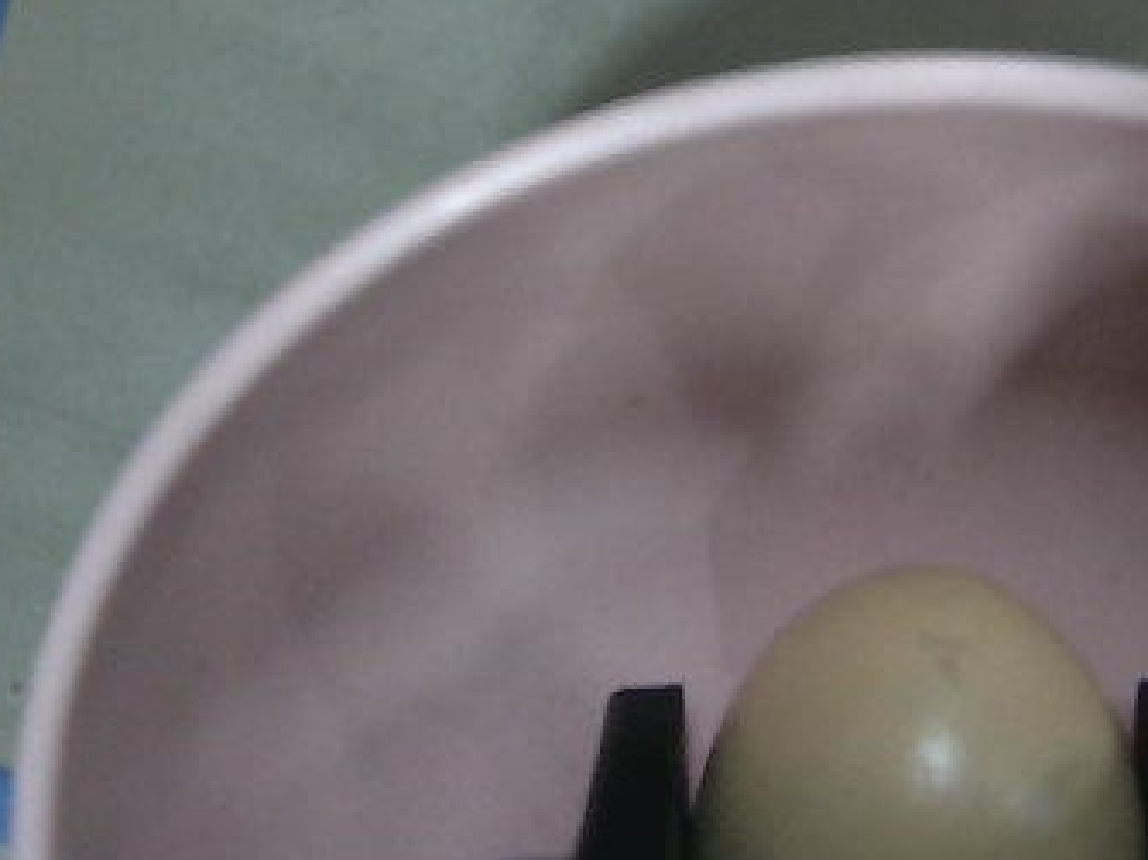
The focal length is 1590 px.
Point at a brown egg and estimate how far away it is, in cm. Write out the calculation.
Pixel: (923, 789)
Endpoints: (700, 798), (1136, 798)
Apparent size = 1136 - 700 = 436 px
Real size ~ 3.9 cm
Distance from the camera = focal length * real size / apparent size = 1590 * 3.9 / 436 = 14.2 cm
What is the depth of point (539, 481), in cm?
15.4
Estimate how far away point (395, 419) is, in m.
0.134
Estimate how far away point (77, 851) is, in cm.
11.8
